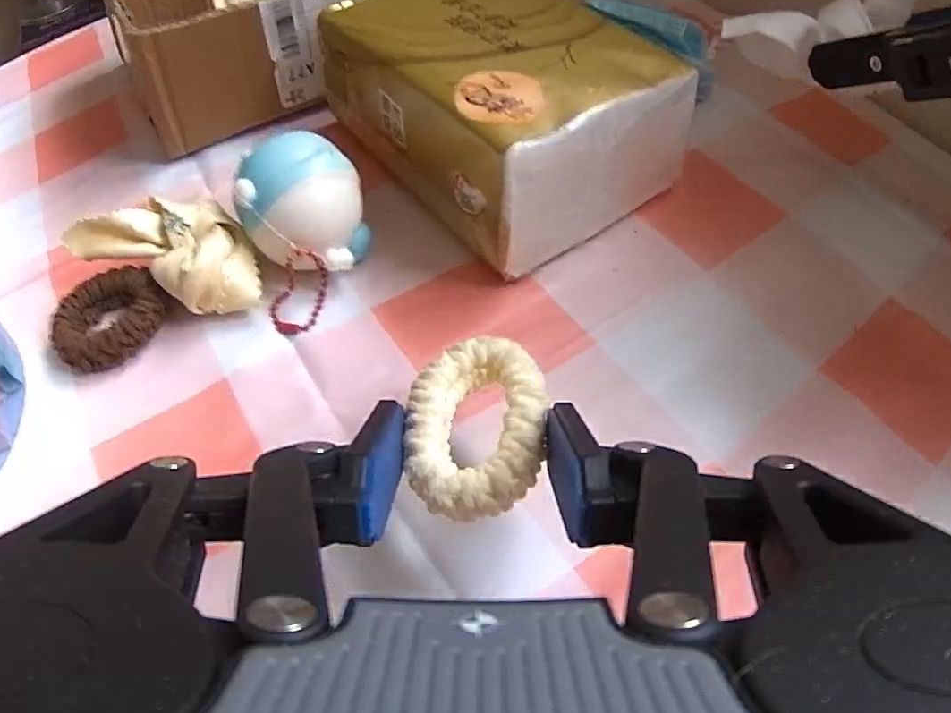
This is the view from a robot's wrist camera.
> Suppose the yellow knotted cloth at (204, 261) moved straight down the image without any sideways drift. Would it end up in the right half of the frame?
no
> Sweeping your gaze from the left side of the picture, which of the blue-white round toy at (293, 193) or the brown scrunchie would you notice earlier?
the brown scrunchie
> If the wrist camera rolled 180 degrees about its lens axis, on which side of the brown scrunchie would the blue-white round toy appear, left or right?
left
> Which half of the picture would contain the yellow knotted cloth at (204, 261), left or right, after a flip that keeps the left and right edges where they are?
left
